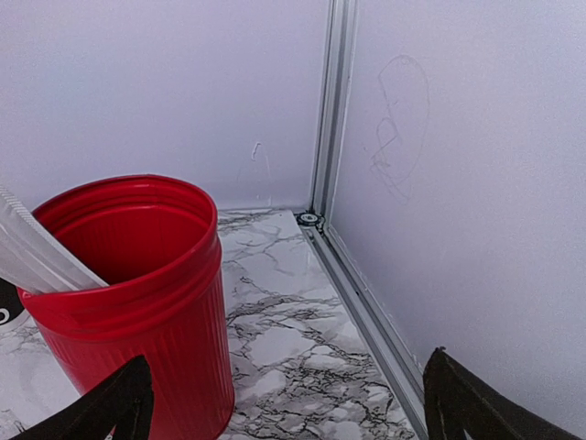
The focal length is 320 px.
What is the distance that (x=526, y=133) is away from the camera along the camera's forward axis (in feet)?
0.553

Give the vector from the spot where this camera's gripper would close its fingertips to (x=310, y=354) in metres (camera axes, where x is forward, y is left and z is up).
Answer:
(0.159, -0.021, -0.065)

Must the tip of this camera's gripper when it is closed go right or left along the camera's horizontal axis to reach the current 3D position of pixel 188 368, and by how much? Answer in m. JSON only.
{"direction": "left", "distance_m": 0.046}

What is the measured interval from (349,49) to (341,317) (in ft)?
1.174

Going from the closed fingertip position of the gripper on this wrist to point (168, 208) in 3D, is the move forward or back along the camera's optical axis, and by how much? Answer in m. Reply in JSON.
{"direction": "forward", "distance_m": 0.088}

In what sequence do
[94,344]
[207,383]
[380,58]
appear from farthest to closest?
[380,58]
[207,383]
[94,344]

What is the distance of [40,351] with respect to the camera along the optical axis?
0.208m

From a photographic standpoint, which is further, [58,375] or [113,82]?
[113,82]

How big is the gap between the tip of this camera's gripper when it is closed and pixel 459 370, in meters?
0.053

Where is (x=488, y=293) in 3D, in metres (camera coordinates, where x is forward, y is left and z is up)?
(0.211, -0.161, -0.061)

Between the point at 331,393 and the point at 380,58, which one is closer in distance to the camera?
the point at 331,393

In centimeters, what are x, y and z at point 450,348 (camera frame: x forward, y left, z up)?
(25.0, -15.3, -12.2)

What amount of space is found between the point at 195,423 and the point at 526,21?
33.7 cm

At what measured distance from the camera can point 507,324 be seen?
18.8cm

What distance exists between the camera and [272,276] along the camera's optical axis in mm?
345

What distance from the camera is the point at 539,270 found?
0.538 feet

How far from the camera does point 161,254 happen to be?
0.643 ft

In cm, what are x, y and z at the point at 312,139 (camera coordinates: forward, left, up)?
(49.4, -4.3, 12.4)

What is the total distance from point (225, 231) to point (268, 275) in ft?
0.357

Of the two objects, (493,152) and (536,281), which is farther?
(493,152)

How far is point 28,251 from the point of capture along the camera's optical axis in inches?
2.63

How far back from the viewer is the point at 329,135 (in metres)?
0.473

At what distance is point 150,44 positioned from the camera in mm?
368

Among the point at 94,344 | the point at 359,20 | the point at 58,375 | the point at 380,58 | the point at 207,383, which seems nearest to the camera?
the point at 94,344

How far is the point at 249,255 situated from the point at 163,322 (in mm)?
270

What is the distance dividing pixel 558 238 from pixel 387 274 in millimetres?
225

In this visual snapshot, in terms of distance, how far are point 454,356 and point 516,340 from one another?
7.7cm
